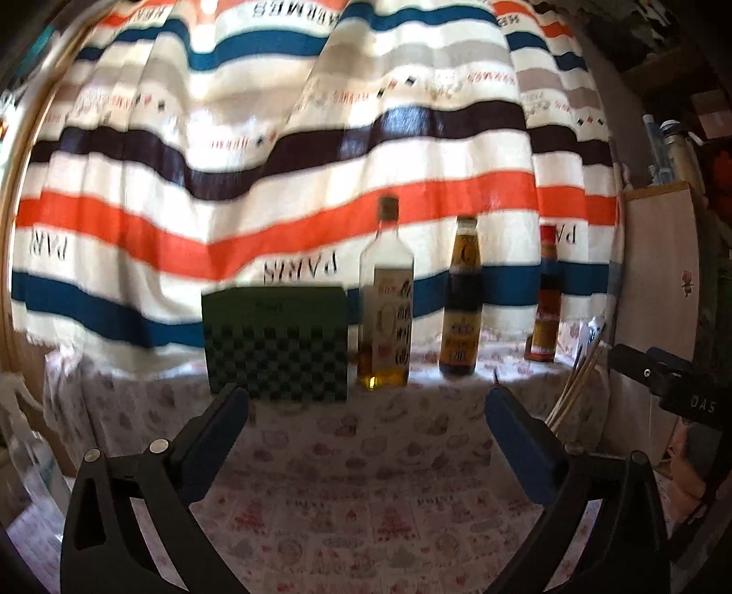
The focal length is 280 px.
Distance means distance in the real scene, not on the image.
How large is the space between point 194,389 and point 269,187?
295 millimetres

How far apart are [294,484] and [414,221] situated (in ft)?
1.38

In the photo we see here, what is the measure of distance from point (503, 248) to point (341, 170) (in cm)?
26.6

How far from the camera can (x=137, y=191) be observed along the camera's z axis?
27.5cm

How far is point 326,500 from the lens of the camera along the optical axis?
311 millimetres

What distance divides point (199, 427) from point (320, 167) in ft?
1.23

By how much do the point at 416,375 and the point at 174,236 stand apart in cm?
42.1

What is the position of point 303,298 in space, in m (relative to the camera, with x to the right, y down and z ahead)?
(-0.066, -0.007, 0.302)

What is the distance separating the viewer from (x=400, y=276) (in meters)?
0.35

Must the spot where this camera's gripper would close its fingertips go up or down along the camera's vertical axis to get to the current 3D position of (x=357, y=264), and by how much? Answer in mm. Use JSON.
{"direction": "up", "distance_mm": 93}

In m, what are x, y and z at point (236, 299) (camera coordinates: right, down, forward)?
(-0.144, -0.007, 0.293)

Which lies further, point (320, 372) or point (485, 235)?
point (485, 235)

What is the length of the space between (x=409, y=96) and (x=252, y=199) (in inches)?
11.36

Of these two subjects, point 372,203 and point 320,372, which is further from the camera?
point 372,203

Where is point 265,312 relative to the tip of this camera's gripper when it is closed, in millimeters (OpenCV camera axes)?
(-109, -27, 168)

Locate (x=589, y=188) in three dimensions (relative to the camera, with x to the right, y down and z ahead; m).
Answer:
(0.451, -0.234, 0.389)

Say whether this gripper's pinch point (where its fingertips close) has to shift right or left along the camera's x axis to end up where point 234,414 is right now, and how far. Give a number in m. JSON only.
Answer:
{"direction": "left", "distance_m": 0.048}

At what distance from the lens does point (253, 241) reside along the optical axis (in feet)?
1.21

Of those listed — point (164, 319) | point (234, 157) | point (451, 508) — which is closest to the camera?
point (451, 508)

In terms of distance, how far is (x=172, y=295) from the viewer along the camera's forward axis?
0.34 meters

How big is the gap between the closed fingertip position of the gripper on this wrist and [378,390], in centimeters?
24.2

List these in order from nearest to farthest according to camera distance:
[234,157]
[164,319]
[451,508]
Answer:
[451,508]
[164,319]
[234,157]

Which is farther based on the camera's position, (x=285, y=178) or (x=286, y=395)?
(x=285, y=178)

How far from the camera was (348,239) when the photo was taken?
40.2cm

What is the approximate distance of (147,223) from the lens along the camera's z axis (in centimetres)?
29.6

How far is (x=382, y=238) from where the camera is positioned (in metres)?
0.36

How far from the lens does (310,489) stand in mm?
331
